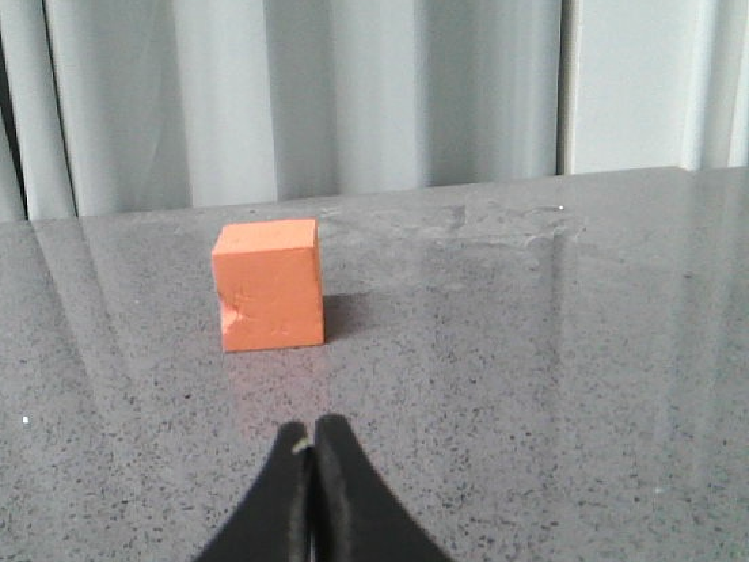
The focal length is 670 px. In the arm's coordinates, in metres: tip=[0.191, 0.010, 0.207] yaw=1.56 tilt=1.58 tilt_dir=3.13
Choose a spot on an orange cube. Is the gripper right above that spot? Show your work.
Orange cube: pixel (265, 261)
Going straight down, the gripper lands: below the picture
Offset right in the picture: about -0.037 m
Offset up in the picture: about 0.260 m
Picture right, in the arm's axes = (cos(yaw), sin(yaw)) = (cos(1.56), sin(1.56)) = (0.011, 1.000)
Picture up, in the arm's axes = (-sin(yaw), cos(yaw)) = (-1.000, 0.011)
Move = offset right * picture right + offset up * picture up = -0.037 * (0.011, 1.000) + 0.260 * (-1.000, 0.011) = (-0.260, -0.034) m
Target = tip + move = (0.191, 0.010) + (-0.260, -0.034) = (-0.069, -0.024) m
Distance to move = sqrt((-0.260)^2 + (-0.034)^2) = 0.262 m
Lined up (within 0.02 m)? 0.262 >= 0.02, so no
